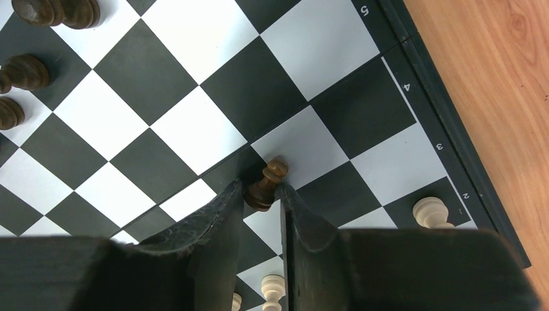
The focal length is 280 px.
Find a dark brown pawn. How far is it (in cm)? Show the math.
Position in the image: (259, 194)
Opposite edges: (252, 207), (285, 161)
Apparent size = √((285 - 252)² + (207 - 161)²) = 57 px
Real size ≈ 3.0 cm
Distance from the camera = focal length × real size / apparent size = 280 × 3.0 / 57 = 14.7 cm
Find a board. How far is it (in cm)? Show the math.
Position in the image: (201, 87)
Opposite edges: (23, 108), (466, 133)
Apparent size = √((466 - 23)² + (133 - 108)²) = 444 px
Real size ≈ 21.5 cm
Distance from the camera = focal length × real size / apparent size = 280 × 21.5 / 444 = 13.6 cm
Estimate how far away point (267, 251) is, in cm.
17.5
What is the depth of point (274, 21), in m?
0.112
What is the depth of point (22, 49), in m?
0.126
